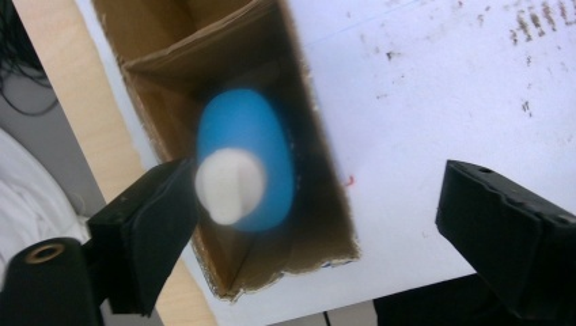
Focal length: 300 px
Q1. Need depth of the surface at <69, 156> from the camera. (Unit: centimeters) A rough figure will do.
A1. 113

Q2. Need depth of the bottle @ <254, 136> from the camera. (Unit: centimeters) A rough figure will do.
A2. 16

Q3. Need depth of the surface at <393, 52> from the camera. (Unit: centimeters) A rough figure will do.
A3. 30

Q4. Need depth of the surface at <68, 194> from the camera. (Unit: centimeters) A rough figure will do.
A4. 116

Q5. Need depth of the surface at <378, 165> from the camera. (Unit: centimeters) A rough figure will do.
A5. 32

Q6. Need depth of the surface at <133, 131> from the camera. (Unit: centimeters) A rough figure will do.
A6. 36

